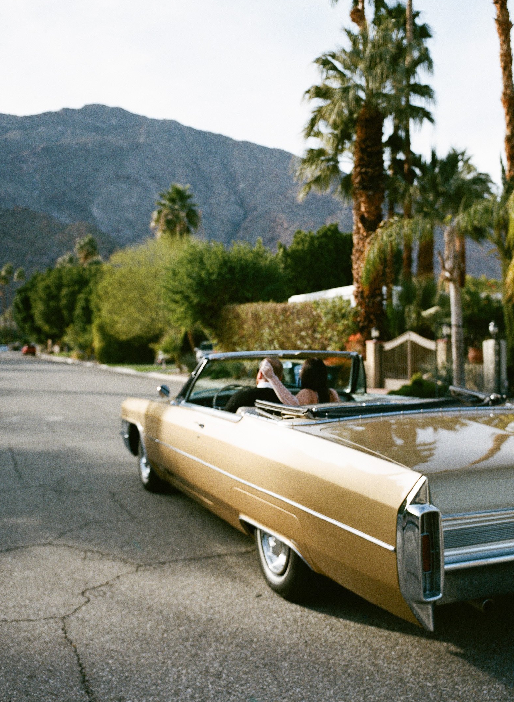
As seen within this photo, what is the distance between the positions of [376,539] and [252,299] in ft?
83.1

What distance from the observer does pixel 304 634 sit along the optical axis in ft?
10.8

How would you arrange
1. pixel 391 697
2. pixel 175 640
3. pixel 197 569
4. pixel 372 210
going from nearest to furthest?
pixel 391 697
pixel 175 640
pixel 197 569
pixel 372 210

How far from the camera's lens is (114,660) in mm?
3078

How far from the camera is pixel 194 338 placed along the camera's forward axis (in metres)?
34.3

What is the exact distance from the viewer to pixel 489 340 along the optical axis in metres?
16.2

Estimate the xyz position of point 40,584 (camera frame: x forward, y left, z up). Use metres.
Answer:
(4.08, 1.29, -1.39)

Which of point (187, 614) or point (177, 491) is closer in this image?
point (187, 614)

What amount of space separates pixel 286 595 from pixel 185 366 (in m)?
28.7

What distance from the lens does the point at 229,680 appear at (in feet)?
9.39

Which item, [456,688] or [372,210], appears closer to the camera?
[456,688]

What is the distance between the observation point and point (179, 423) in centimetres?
519

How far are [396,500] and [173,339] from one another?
32.0 m

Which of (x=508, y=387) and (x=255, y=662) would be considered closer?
(x=255, y=662)

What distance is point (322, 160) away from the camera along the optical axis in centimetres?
2295

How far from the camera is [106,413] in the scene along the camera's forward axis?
13626 millimetres

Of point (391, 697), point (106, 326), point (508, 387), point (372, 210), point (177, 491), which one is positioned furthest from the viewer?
point (106, 326)

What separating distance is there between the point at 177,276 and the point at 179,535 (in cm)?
2337

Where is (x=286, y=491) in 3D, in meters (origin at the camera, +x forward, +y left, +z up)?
(3.38, -0.15, -0.70)

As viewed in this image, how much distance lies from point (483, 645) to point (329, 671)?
0.77m

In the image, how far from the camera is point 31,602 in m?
3.81

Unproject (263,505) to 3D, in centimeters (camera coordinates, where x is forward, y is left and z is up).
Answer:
(363, -4, -83)

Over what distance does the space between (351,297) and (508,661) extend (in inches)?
774
